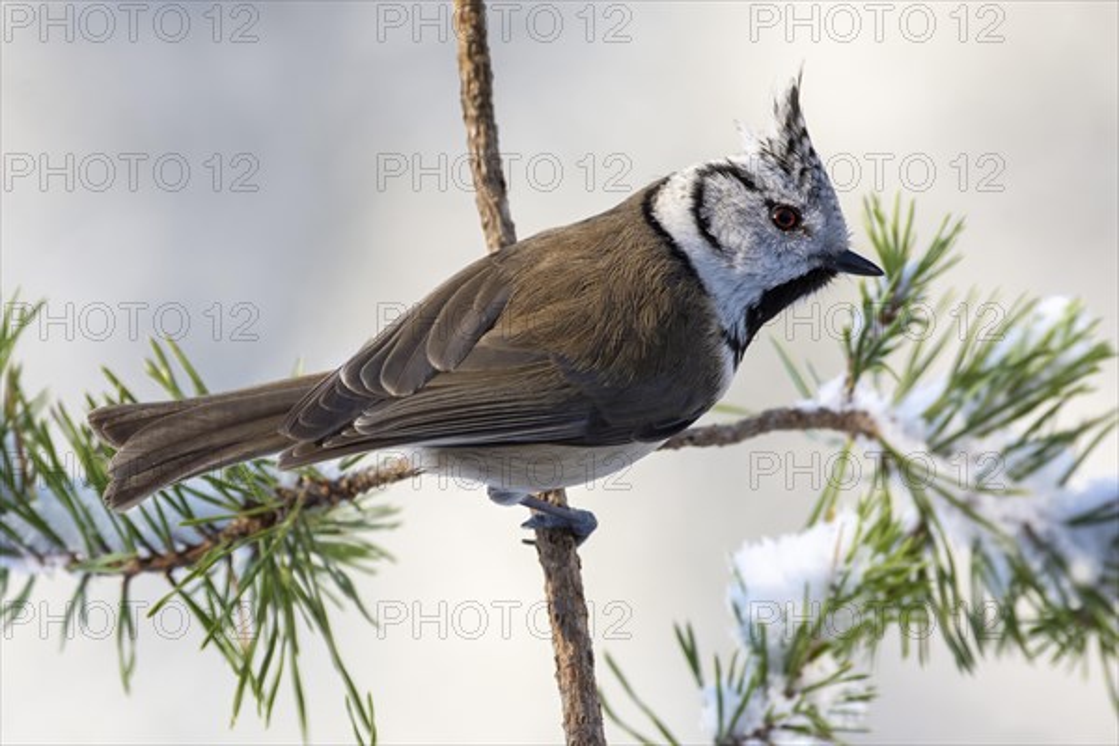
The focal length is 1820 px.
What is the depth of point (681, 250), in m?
0.265
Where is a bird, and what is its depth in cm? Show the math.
Position in the image: (541, 342)
Endpoints: (116, 510), (843, 224)
Size in the image = √((843 − 116)² + (510 − 224)²) = 781 px
Real size ≈ 11.0 cm
Distance from the camera = focal length × real size / size in the image = 1820 × 11.0 / 781 = 25.6 cm
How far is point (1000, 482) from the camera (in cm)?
22.5
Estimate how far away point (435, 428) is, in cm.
25.0
